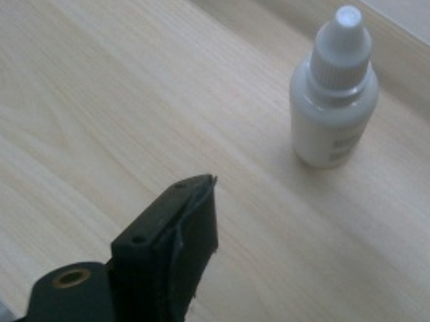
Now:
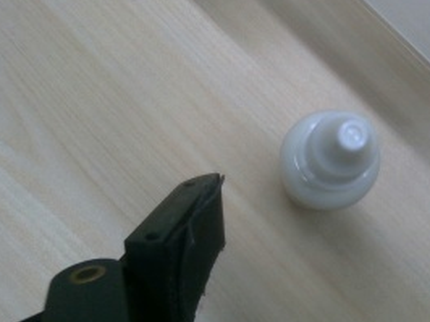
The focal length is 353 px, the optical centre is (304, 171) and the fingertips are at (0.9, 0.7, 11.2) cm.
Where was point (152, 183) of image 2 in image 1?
[174, 162]
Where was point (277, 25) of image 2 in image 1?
[277, 21]
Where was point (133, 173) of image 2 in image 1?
[157, 154]
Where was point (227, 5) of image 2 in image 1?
[231, 9]
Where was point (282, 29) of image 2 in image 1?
[282, 24]
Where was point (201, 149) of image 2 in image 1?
[217, 128]
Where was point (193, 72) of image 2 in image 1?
[205, 64]
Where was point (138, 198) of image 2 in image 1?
[162, 175]
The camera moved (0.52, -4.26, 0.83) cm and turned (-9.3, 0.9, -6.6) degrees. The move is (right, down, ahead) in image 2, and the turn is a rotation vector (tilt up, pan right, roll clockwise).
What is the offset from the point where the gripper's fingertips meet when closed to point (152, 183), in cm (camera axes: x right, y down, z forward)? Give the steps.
In image 1: (174, 162)
Lens distortion: small
With the camera's turn undone = (174, 162) rotated by (9.3, -0.9, 6.6) degrees = (170, 88)
Parallax in y = 88 - 183 = -95 px
Pixels from centre = 88 - 171 = -83 px
Depth = (focal length * move down - pixels from centre * move ahead) / parallax = (353 * (-4.26) - (-83) * 0.83) / (-95) = (-1503.78 - (-68.89)) / (-95) = -1434.89 / (-95) = 15.1 cm
Right of the camera = (x - centre x) * depth / focal length = (152 - 304) * 15.1 / 353 = -6.5 cm
Down from the camera = (y - centre y) * depth / focal length = (183 - 171) * 15.1 / 353 = 0.5 cm
From the fingertips = (right, down, depth) - fingertips = (-6.5, 0.5, 15.1) - (0.9, 0.7, 11.2) = (-7.4, -0.2, 3.9) cm
Would closing now pinch that exact spot? no
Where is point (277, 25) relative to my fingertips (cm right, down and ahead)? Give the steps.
In image 1: (277, 21)
Lens distortion: small
With the camera's turn undone = (277, 21) rotated by (9.3, -0.9, 6.6) degrees = (291, -55)
Parallax in y = -55 - 25 = -80 px
Pixels from centre = -55 - 171 = -226 px
Depth = (focal length * move down - pixels from centre * move ahead) / parallax = (353 * (-4.26) - (-226) * 0.83) / (-80) = (-1503.78 - (-187.58)) / (-80) = -1316.2 / (-80) = 16.5 cm
Right of the camera = (x - centre x) * depth / focal length = (277 - 304) * 16.5 / 353 = -1.3 cm
Down from the camera = (y - centre y) * depth / focal length = (25 - 171) * 16.5 / 353 = -6.8 cm
From the fingertips = (right, down, depth) - fingertips = (-1.3, -6.8, 16.5) - (0.9, 0.7, 11.2) = (-2.2, -7.5, 5.3) cm
Would closing now pinch that exact spot? no
